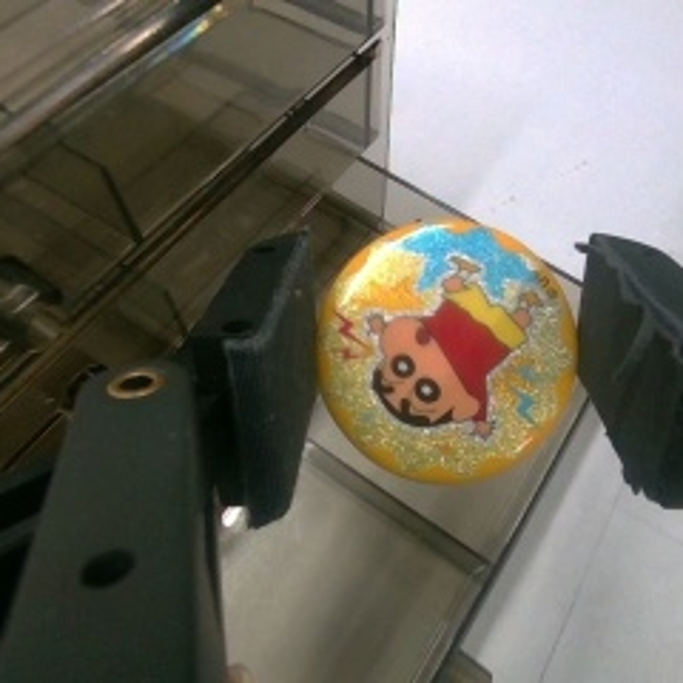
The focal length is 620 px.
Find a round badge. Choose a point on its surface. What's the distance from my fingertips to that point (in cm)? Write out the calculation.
Where the fingertips would meet: pixel (434, 315), depth ≈ 10.8 cm
Round badge: pixel (445, 320), depth ≈ 9.3 cm
Forward = object depth - fingertip depth = 9.3 - 10.8 = -1.5 cm
Right of the fingertips ≈ 0.1 cm
Down from the fingertips ≈ 0.1 cm
Total distance = √(forward² + right² + down²) = √((-1.5)² + 0.1² + 0.1²) = 1.5 cm
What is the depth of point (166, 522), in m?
0.056
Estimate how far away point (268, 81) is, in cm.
12.1
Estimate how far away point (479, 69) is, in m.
0.253
